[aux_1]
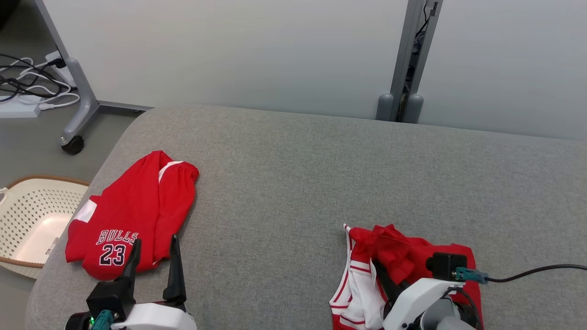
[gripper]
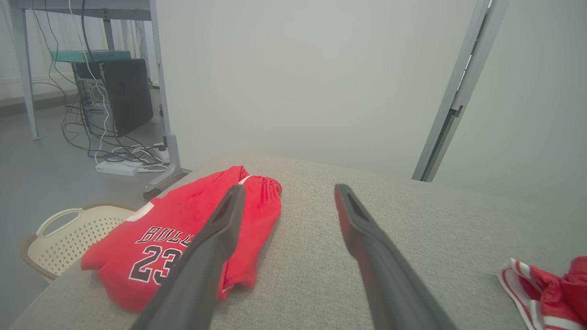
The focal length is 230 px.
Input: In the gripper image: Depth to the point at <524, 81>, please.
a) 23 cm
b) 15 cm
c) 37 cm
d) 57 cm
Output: d) 57 cm
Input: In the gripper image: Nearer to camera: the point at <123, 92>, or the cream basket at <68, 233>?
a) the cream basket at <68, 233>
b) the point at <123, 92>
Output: a) the cream basket at <68, 233>
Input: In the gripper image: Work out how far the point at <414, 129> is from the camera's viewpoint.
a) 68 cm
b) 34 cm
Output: a) 68 cm
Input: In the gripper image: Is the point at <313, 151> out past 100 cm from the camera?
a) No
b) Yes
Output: a) No
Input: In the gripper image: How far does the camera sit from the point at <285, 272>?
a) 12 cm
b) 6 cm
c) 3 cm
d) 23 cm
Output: d) 23 cm
